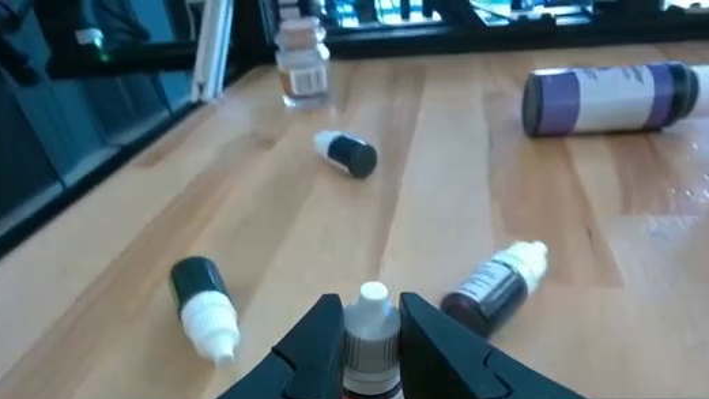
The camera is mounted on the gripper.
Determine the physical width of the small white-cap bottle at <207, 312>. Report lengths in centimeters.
1.6 centimeters

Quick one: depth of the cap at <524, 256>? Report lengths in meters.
0.151 meters

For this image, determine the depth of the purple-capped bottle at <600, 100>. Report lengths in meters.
0.234 meters

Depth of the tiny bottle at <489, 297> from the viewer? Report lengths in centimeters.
13.6 centimeters

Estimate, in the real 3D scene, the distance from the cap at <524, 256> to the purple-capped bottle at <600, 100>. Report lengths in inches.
5.5 inches

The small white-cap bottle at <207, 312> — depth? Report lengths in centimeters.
14.5 centimeters

